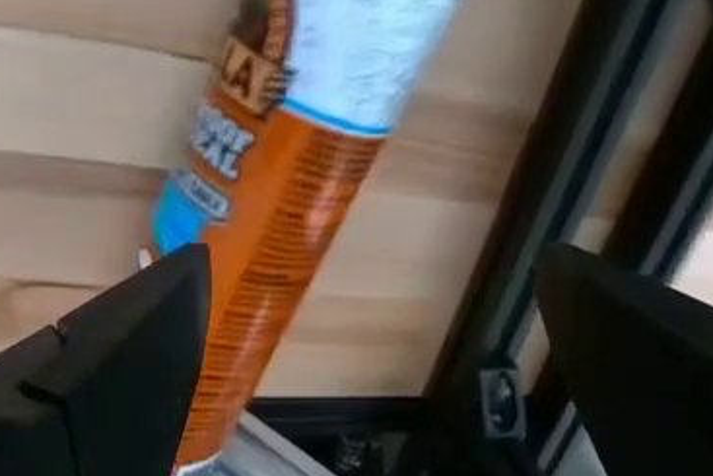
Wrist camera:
Operator: If the black frame rail @ (702,142) is the reference, is the orange sealant cartridge @ (315,140) closer to the camera or farther away?
Robot: closer
Operator: Please say whether the black frame rail @ (702,142) appears left or right of the orange sealant cartridge @ (315,140) in the photo.
Robot: right
